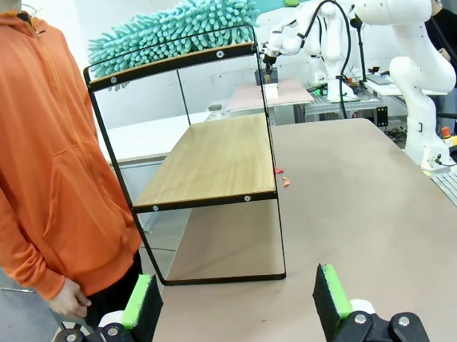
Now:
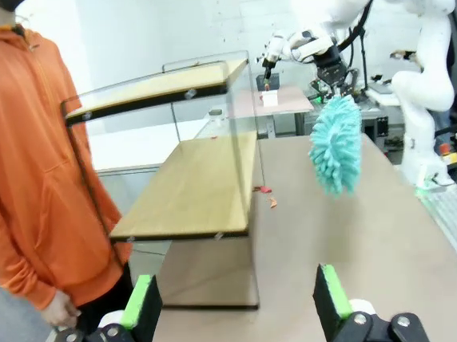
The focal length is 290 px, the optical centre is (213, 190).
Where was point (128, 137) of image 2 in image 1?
[131, 131]
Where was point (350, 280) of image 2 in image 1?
[370, 248]
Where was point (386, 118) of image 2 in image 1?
[385, 108]
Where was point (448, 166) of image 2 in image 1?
[450, 148]
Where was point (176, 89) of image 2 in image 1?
[206, 49]
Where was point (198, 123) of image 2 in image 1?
[202, 115]
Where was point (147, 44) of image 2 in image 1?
hidden
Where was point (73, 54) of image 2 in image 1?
[73, 51]
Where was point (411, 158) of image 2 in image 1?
[414, 140]
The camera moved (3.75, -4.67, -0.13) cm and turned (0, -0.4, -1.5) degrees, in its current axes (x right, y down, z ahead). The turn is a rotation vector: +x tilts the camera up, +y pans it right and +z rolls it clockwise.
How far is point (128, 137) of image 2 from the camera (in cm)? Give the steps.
Match in image 1: (131, 131)
Lens distortion: small
Corrected for the turn = (131, 131) rotated by (0, 0.4, 1.5) degrees = (135, 129)
Parallax in y = 129 - 137 = -8 px, too small to triangulate
Estimated depth ≈ 157.1 cm
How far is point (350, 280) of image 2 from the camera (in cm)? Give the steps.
Match in image 1: (370, 248)
Lens distortion: too large to triangulate
Estimated depth ≈ 44.1 cm
